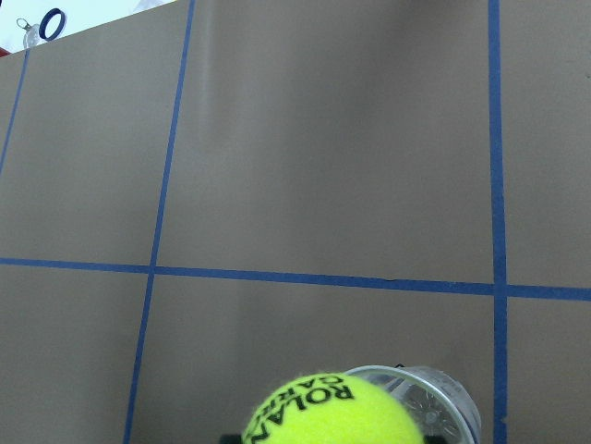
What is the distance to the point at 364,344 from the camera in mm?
405

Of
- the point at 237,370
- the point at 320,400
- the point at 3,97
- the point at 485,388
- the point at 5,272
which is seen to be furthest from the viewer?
the point at 3,97

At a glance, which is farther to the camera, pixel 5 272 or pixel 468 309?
pixel 5 272

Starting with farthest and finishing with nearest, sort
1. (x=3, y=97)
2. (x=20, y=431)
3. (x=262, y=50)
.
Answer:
(x=3, y=97) → (x=20, y=431) → (x=262, y=50)

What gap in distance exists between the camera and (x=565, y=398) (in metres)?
0.327

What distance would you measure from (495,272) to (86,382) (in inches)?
20.29

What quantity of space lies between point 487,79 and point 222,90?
31.9 cm

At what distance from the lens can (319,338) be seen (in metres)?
0.426

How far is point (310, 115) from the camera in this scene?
1.594 ft

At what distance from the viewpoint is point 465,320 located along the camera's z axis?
0.370 metres

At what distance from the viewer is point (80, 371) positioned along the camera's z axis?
1.864ft

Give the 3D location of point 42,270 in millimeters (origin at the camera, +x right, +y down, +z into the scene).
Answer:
(-385, 76, 648)

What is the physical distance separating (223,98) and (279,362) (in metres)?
0.333

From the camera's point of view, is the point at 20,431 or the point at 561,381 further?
the point at 20,431

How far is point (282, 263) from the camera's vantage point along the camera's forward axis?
1.520ft

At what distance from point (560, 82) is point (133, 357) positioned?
1.800 feet

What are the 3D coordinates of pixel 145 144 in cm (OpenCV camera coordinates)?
(-21.2, -10.7, 60.1)

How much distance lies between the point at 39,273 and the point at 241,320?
37.8cm

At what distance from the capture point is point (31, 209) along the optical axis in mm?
693

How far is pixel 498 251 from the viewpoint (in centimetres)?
37.0

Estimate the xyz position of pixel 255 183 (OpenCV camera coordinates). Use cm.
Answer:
(-4.8, -4.3, 50.2)

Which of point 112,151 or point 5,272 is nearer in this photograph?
point 112,151

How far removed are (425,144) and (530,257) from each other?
14.1 centimetres
